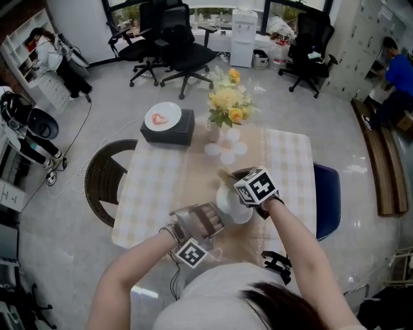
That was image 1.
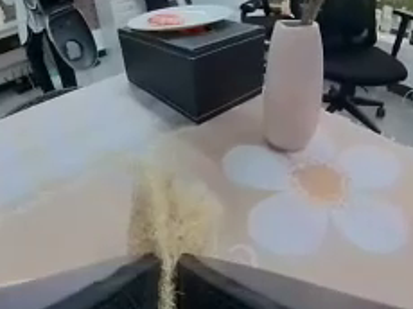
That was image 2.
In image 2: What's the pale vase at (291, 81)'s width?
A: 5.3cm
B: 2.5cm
A
